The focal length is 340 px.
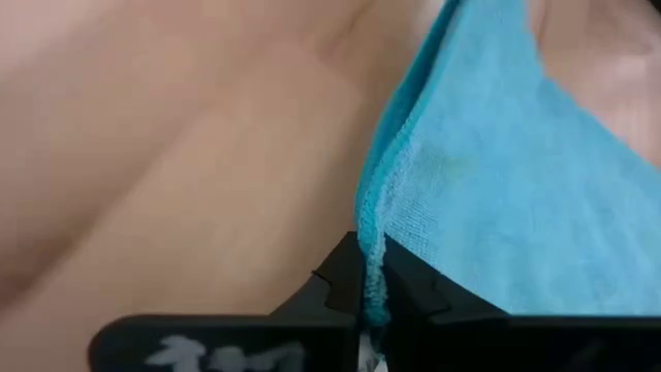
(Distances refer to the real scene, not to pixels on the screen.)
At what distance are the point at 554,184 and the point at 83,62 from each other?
23.0 cm

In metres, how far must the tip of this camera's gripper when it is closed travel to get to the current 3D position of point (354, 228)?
0.020

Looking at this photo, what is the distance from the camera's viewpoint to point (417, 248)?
131mm

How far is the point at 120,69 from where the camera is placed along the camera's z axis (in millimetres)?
108

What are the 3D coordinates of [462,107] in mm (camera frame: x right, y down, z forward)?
(66, -40, 169)

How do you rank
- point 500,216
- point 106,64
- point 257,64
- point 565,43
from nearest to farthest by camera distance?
point 106,64, point 257,64, point 500,216, point 565,43

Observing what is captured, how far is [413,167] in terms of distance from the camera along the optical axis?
0.463 ft

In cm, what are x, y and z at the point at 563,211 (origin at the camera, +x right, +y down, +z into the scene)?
(13.3, 1.4, 19.1)

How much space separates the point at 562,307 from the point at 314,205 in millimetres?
138

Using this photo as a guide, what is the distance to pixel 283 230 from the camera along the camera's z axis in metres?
0.116

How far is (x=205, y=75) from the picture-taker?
0.120 meters

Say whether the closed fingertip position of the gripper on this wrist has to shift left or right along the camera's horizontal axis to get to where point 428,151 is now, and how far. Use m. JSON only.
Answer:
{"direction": "right", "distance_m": 0.032}

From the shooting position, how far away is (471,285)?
14.0cm

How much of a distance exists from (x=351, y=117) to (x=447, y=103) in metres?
0.053

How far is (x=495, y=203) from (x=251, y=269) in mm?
121

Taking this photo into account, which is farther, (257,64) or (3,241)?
(257,64)

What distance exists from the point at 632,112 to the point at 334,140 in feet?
0.998

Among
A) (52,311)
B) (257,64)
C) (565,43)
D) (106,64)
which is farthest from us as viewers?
(565,43)

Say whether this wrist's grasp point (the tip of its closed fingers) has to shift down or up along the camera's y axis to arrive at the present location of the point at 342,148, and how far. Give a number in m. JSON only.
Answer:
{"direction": "up", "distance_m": 0.034}

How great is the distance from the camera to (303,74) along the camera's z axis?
14.0 cm

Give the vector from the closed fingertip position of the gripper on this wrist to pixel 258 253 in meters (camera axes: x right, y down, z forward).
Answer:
(-0.035, 0.003, 0.001)

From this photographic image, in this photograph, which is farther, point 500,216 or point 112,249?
point 500,216

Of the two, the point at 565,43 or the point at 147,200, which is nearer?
the point at 147,200

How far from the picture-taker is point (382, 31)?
17.1cm

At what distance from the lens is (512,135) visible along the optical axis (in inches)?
7.38

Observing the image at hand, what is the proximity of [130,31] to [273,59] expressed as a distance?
50 mm

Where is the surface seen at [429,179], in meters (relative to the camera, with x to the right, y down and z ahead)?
(0.042, -0.003, 0.144)
